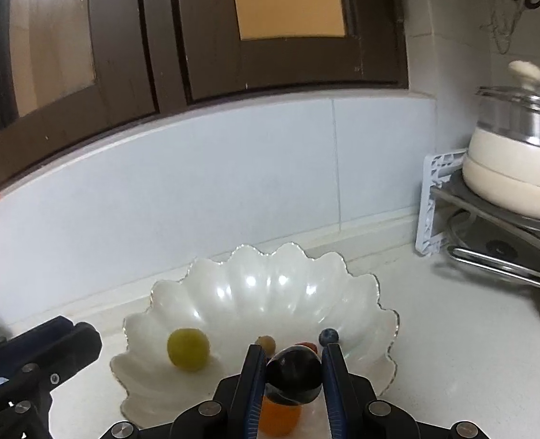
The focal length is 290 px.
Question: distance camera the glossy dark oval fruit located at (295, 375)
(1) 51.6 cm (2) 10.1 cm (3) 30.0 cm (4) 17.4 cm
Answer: (2)

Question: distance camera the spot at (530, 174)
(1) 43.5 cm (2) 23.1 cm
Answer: (2)

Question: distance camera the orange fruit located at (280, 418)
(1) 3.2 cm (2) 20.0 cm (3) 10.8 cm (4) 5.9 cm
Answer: (2)

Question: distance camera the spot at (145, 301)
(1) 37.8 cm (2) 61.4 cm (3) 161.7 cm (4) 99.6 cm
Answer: (1)

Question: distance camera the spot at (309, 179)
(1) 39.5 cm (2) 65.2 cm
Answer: (1)

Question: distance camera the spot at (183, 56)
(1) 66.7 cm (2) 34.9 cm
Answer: (2)

